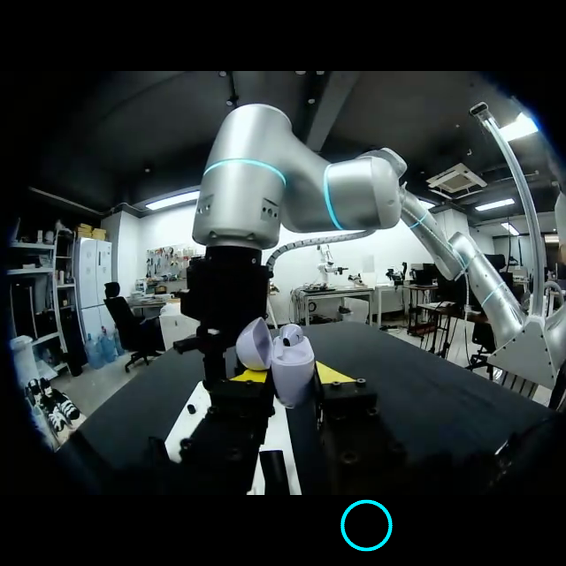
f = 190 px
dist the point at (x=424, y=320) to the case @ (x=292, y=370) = 3.65 m
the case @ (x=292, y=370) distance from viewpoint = 0.09 m
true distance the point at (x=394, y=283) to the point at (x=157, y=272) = 4.27 m
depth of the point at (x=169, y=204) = 2.53 m
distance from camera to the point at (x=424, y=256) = 3.38 m
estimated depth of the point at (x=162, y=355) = 0.42 m
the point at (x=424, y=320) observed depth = 2.83 m
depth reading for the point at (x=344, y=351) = 0.45 m
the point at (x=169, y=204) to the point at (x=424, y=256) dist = 5.29 m
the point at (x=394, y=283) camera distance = 2.82 m
